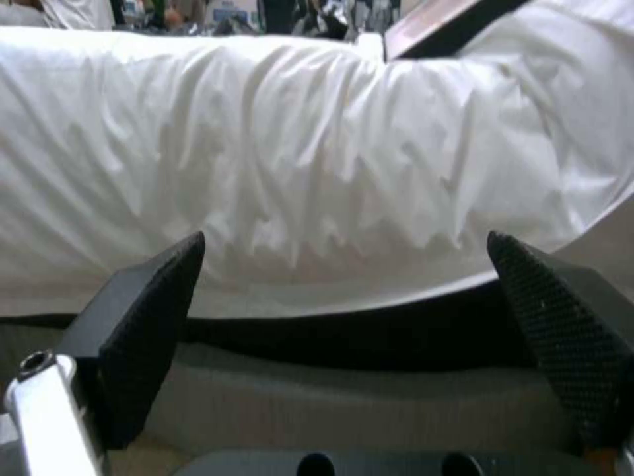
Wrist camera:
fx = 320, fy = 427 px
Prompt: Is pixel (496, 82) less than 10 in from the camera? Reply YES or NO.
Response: NO

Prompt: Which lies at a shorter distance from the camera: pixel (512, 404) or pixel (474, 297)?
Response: pixel (474, 297)

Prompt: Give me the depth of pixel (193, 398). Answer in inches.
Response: 21.5 in

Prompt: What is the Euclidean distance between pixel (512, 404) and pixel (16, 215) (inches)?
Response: 30.9 in

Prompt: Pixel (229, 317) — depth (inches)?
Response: 19.0 in

